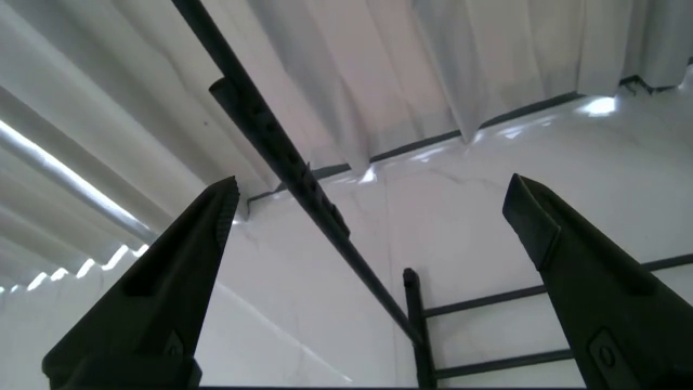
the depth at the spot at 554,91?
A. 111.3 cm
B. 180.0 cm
A
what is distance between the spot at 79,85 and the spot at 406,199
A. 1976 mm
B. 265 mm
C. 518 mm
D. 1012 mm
D
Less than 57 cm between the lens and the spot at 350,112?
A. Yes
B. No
B
